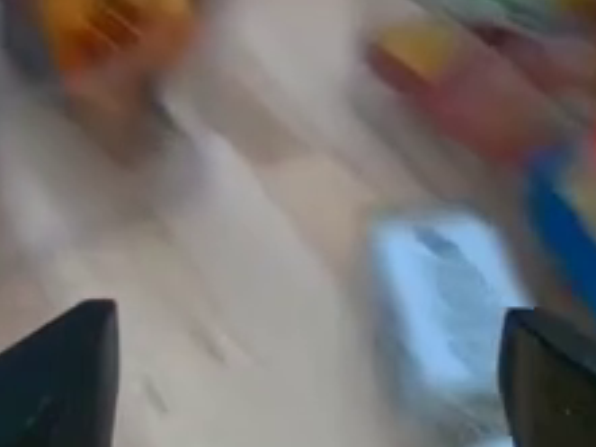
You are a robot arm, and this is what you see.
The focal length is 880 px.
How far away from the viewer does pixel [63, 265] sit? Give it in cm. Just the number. 32.5
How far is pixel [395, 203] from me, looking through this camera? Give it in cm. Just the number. 36.4
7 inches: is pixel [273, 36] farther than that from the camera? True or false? True
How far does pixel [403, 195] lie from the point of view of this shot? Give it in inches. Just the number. 14.4
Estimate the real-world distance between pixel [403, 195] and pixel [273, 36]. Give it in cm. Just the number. 11.5
